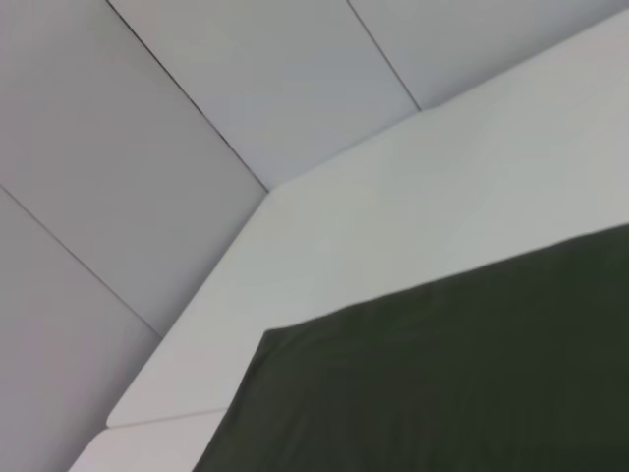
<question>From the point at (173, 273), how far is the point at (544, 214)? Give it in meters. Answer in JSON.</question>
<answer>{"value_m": 0.737}</answer>
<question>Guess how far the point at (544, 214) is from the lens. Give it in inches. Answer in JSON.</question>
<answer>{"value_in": 21.8}</answer>
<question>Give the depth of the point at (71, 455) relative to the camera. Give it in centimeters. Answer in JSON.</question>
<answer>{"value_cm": 91.3}</answer>
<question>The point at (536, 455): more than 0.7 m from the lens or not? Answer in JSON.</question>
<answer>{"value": false}</answer>
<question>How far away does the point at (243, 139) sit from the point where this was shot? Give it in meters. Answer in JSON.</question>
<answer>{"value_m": 1.228}</answer>
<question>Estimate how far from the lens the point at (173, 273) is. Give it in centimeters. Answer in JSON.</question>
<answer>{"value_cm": 110.5}</answer>
